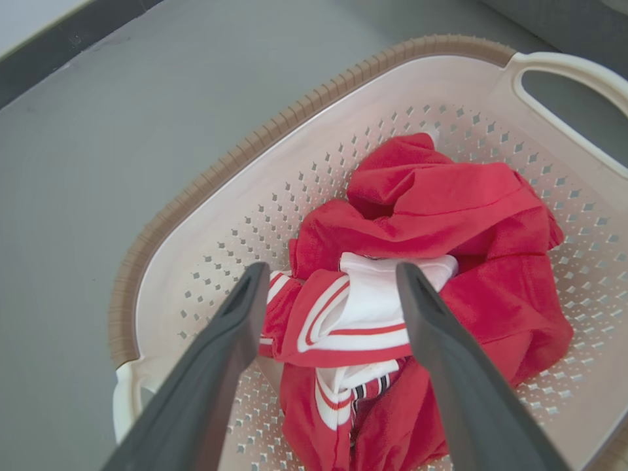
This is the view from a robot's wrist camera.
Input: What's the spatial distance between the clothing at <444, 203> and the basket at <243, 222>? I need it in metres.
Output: 0.148 m
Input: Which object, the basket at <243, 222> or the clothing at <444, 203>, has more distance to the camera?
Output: The basket
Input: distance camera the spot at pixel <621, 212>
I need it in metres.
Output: 0.191 m
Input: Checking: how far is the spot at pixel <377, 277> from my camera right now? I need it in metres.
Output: 0.221 m
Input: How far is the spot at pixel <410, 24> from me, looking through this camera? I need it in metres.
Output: 0.464 m
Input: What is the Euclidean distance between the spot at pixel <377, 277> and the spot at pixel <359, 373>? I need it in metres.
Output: 0.066 m
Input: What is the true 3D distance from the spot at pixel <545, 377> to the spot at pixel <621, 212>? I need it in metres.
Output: 0.122 m
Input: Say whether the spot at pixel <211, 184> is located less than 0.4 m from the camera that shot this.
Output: Yes
